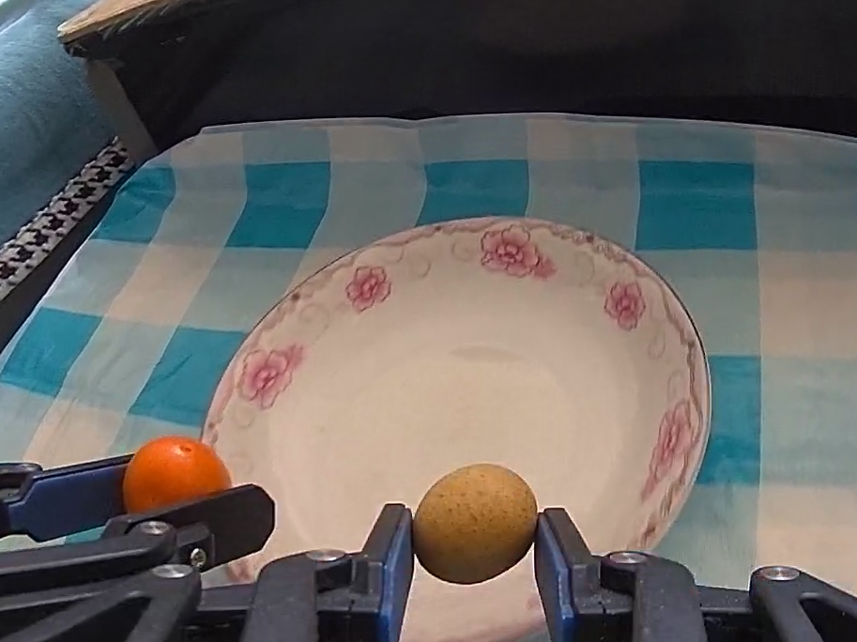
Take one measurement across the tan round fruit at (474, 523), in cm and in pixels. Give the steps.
Actual size ≈ 2.4 cm
Edges: (474, 465), (474, 583)
Size in the image = 583 - 465 = 118 px
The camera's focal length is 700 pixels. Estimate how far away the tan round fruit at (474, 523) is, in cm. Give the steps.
Depth = focal length * actual size / size in the image = 700 * 2.4 / 118 = 14.2 cm
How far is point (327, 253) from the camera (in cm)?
35.0
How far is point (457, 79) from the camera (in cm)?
32.1
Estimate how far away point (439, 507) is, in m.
0.134
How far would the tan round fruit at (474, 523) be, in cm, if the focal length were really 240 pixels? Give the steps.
Depth = focal length * actual size / size in the image = 240 * 2.4 / 118 = 4.9 cm
